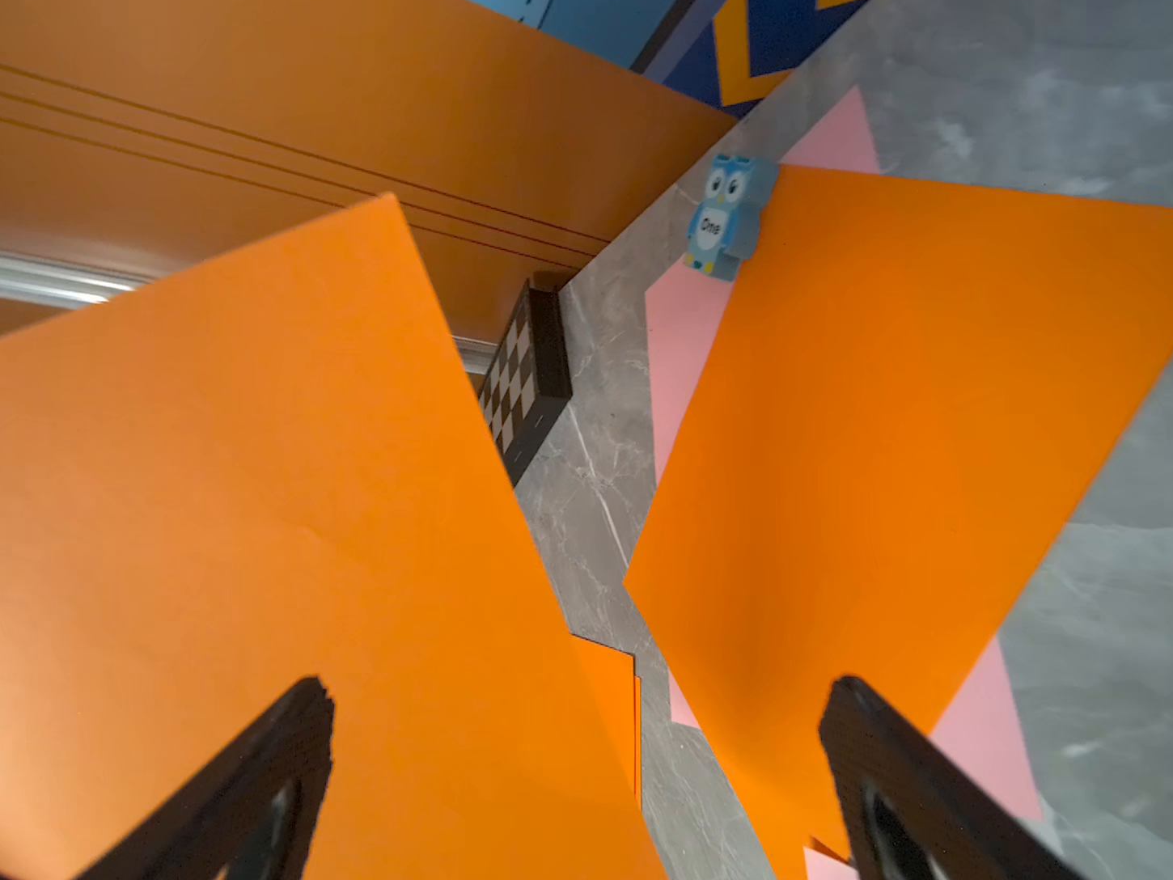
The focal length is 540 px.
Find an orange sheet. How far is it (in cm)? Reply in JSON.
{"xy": [953, 332], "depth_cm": 22.1}
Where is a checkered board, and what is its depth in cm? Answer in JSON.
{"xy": [527, 389], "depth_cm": 60.2}
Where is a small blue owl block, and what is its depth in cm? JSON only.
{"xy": [726, 223], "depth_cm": 33.9}
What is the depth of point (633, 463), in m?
0.442
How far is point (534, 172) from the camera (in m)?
0.475
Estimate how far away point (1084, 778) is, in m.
0.166
